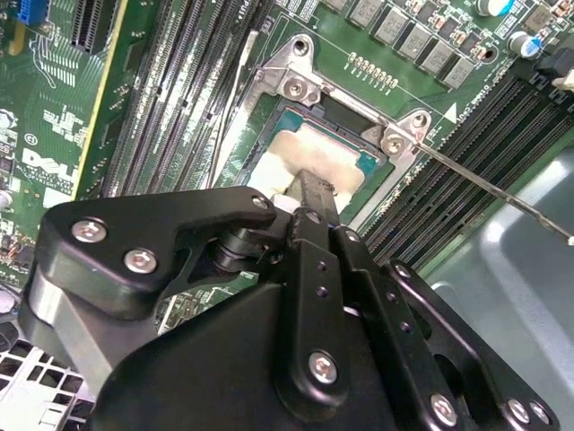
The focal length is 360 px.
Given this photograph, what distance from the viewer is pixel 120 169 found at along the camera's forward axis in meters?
0.156

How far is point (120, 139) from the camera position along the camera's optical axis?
5.79 inches

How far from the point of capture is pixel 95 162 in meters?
0.132

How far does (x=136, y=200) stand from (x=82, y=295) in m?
0.026

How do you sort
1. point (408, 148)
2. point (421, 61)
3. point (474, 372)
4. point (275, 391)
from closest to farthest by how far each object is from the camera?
point (275, 391) < point (474, 372) < point (421, 61) < point (408, 148)

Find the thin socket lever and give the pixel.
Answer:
(502,192)

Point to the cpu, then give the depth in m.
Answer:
[327,148], 0.144 m

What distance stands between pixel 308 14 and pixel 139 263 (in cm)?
10.4

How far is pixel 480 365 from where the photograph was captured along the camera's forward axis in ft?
0.296

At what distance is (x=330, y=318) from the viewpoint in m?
0.075

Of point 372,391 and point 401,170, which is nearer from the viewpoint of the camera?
point 372,391

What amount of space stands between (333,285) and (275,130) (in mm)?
77

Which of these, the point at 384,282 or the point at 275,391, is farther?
the point at 384,282

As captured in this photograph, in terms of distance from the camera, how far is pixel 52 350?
7.4 centimetres

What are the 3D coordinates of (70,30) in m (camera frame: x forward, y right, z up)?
(0.127, -0.078, 0.066)

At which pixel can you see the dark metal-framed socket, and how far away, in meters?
[296,85], 0.133 meters

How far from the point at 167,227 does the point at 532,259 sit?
0.151 m

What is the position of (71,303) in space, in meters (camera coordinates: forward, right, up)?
(0.064, -0.039, -0.016)

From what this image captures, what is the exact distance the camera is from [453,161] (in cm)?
15.1

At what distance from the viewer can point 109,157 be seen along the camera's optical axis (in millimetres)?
147
